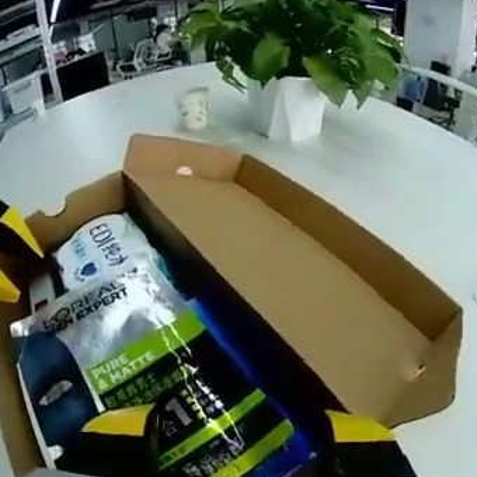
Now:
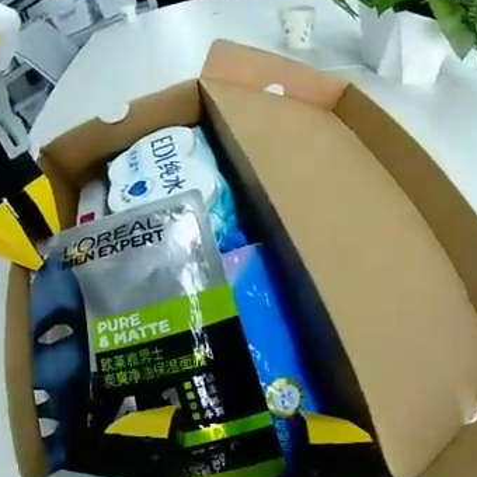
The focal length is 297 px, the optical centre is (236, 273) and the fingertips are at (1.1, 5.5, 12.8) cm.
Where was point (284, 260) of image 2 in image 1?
[223, 304]
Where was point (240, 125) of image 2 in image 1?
[164, 203]
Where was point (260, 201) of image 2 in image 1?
[192, 263]
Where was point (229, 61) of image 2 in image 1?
[145, 152]
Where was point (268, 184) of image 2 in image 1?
[198, 244]
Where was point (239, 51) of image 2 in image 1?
[152, 142]
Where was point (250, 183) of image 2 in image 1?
[181, 250]
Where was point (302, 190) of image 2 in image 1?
[224, 246]
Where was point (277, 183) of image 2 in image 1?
[205, 242]
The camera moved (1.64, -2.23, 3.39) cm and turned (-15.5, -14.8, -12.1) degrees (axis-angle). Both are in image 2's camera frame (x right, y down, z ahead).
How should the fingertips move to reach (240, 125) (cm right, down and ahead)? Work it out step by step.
Same point in image 1: (164, 203)
Lens distortion: too large to triangulate
Estimated depth ≈ 16.9 cm
Right of the camera ≈ 0.2 cm
Down from the camera ≈ -9.3 cm
Offset = (right, down, depth) - fingertips = (0.2, -9.3, 16.9) - (1.1, 5.5, 12.8) = (-0.9, -14.8, 4.1) cm
Between the fingers? no
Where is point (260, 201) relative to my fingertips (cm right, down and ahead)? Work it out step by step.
Same point in image 1: (192, 263)
Lens distortion: small
Corrected for the turn = (192, 263) rotated by (15.5, 14.8, 12.1) degrees = (281, 179)
Disparity in y = 179 - 201 = -22 px
Pixels from centre = 179 - 273 = -94 px
Depth = (focal length × move down - pixels from centre × move ahead) / disparity = (297 × (-2.23) - (-94) × 3.39) / (-22) = (-662.31 - (-318.66)) / (-22) = -343.65 / (-22) = 15.6 cm
Right of the camera = (x - centre x) × depth / focal length = (260 - 236) × 15.6 / 297 = 1.3 cm
Down from the camera = (y - centre y) × depth / focal length = (201 - 273) × 15.6 / 297 = -3.8 cm
Offset = (right, down, depth) - fingertips = (1.3, -3.8, 15.6) - (1.1, 5.5, 12.8) = (0.2, -9.3, 2.8) cm
Between the fingers? no
